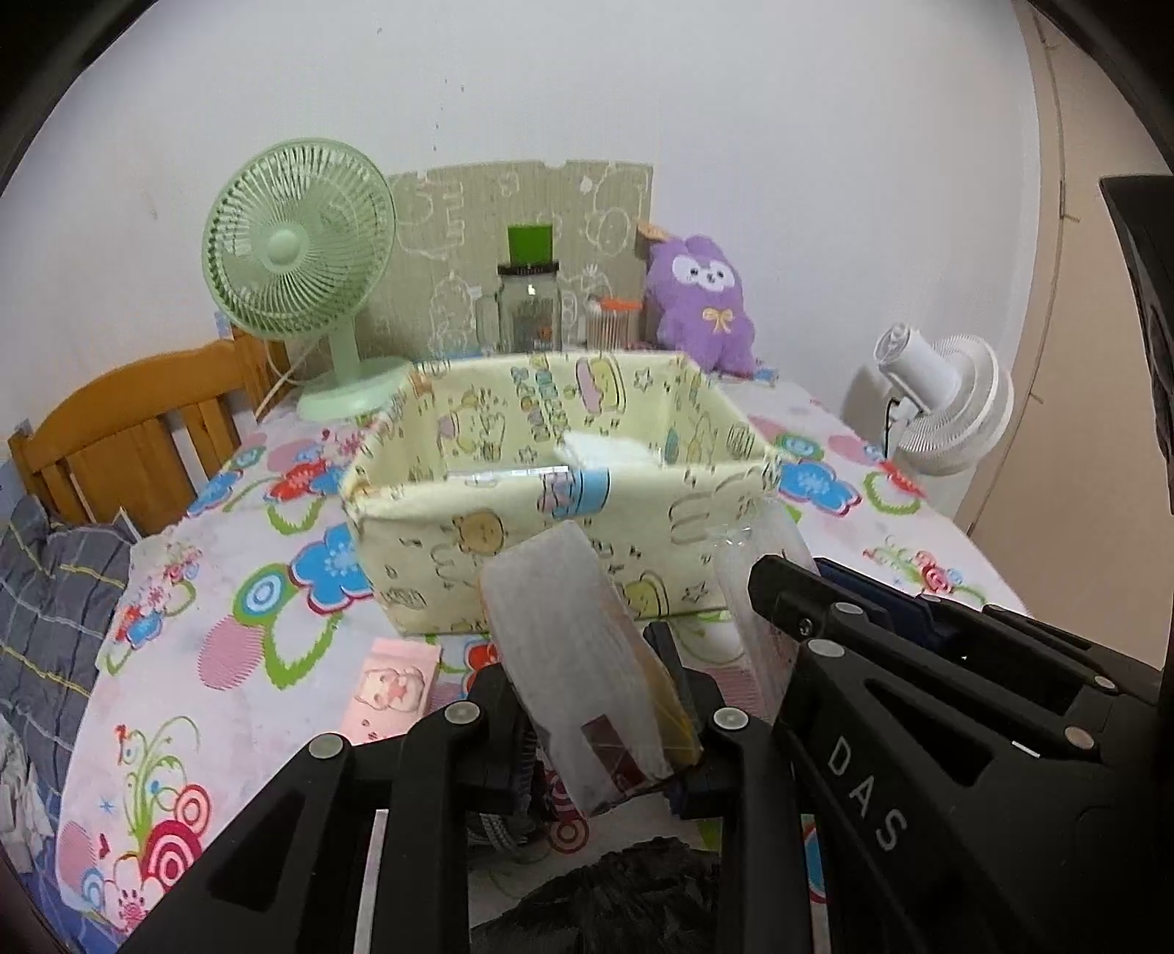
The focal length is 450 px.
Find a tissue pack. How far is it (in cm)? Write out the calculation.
Location: (580, 661)
Opposite edges: (520, 698), (643, 637)
Span in pixels = √((643 - 520)² + (698 - 637)²) = 137 px
Physical span ≈ 2.5 cm
Depth = focal length · physical span / span in pixels = 450 · 2.5 / 137 = 8.2 cm
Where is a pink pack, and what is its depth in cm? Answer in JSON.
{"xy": [393, 690], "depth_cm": 19.0}
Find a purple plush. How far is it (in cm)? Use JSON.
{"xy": [701, 294], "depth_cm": 51.8}
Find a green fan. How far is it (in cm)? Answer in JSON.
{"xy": [301, 250], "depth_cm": 30.1}
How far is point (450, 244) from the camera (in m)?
0.523
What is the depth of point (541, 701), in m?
0.074
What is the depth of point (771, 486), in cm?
19.1
